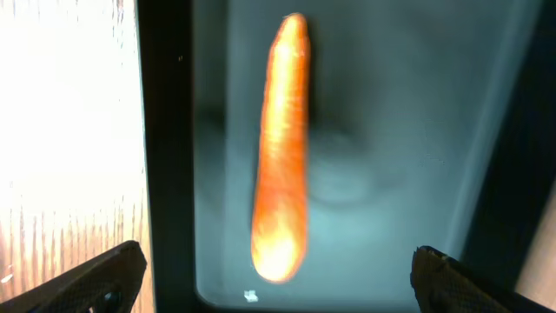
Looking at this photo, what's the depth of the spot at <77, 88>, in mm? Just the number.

152

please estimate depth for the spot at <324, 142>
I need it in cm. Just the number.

15.6

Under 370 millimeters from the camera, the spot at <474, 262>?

Yes

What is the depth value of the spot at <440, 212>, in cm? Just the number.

17.0

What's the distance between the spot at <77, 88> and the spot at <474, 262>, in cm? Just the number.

24.9

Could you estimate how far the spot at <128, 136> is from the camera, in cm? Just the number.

15.9

